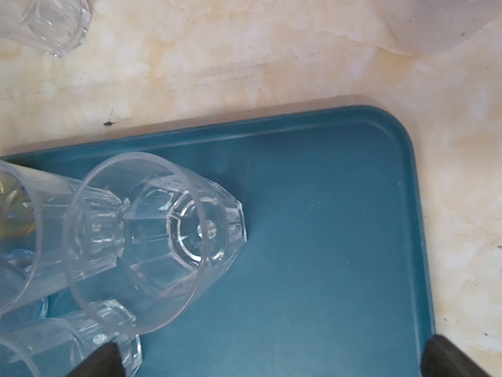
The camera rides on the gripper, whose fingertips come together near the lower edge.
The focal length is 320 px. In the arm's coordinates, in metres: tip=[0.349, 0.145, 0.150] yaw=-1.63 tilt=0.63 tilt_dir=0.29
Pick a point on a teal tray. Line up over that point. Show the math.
Teal tray: pixel (299, 248)
Going straight down, the gripper lands at: (322, 280)
Error right in the picture ≈ -0.016 m
Error up in the picture ≈ 0.021 m
Picture right, in the arm's axes = (cos(yaw), sin(yaw)) = (cos(-1.63), sin(-1.63)) = (-0.059, -0.998)
Picture up, in the arm's axes = (-sin(yaw), cos(yaw)) = (0.998, -0.059)
Move = error right × picture right + error up × picture up = -0.016 × (-0.059, -0.998) + 0.021 × (0.998, -0.059) = (0.022, 0.015) m
Goal = tip + move = (0.349, 0.145) + (0.022, 0.015) = (0.371, 0.160) m
Length of the move = √(0.022² + 0.015²) = 0.027 m
Lined up before moving (within 0.02 m)? 0.027 ≥ 0.02, so no
